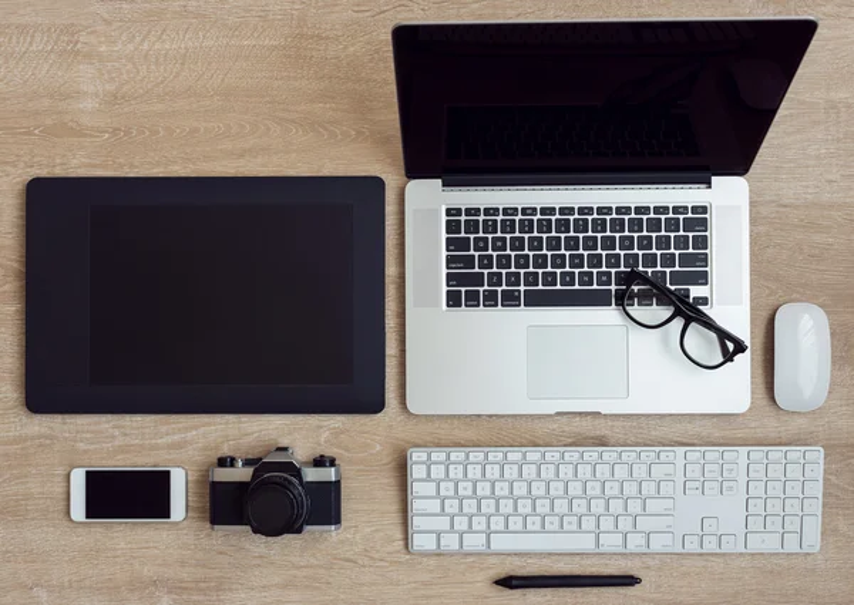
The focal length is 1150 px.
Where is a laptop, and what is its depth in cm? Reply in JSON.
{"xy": [581, 207], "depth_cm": 119.8}
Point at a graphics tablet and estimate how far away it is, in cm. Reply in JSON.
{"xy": [205, 293], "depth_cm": 120.4}
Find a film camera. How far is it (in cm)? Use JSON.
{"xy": [276, 494], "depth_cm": 115.7}
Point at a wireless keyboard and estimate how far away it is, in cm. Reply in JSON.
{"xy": [615, 498], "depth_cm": 119.7}
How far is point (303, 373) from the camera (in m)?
1.206
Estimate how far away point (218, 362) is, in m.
1.205
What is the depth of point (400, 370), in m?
1.213
